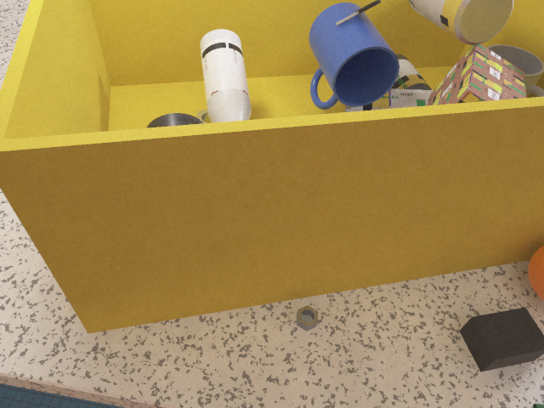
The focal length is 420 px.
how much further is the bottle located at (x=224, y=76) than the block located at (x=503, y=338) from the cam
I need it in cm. Approx. 10.7 cm.
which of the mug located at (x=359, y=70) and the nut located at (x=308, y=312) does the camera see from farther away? The mug.
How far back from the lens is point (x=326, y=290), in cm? Approx. 42.2 cm.
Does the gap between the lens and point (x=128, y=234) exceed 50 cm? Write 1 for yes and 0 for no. 0
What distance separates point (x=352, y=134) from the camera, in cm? Approx. 26.7 cm.
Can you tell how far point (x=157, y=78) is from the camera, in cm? Approx. 63.7 cm.
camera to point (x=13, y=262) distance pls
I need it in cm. Approx. 42.7 cm.
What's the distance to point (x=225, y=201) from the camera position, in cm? Approx. 28.8 cm.
